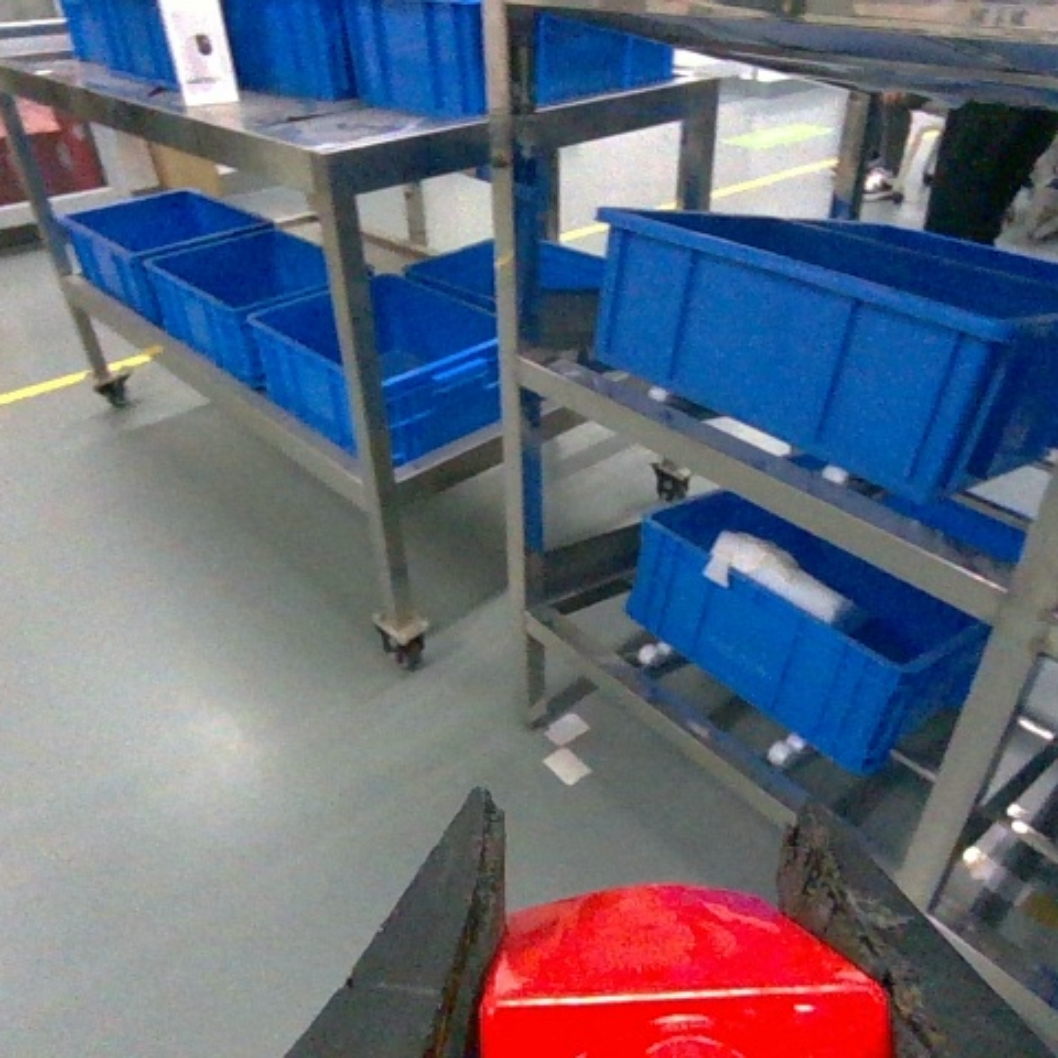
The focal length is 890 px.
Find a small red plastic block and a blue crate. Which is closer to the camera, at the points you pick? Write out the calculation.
Small red plastic block: at (666, 970), depth ~ 7.1 cm
Blue crate: at (924, 373), depth ~ 76.0 cm
Compare the depths: 7.1 < 76.0
Answer: small red plastic block
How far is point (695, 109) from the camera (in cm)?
152.8
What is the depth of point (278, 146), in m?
1.157
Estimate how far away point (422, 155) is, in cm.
117.6
